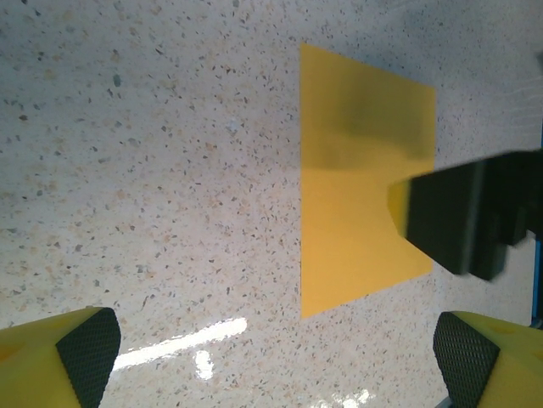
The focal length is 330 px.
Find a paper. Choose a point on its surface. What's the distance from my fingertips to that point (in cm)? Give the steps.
Where the fingertips would meet: pixel (275, 325), depth ≈ 9.3 cm
Paper: pixel (368, 119), depth ≈ 27.0 cm
Forward = object depth - fingertip depth = 27.0 - 9.3 = 17.7 cm
Right of the fingertips ≈ 7.8 cm
Down from the fingertips ≈ -10.3 cm
Distance = √(forward² + right² + down²) = √(17.7² + 7.8² + (-10.3)²) = 21.9 cm
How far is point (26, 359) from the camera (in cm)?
6.3
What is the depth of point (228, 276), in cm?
19.4
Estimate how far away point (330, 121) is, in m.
0.242
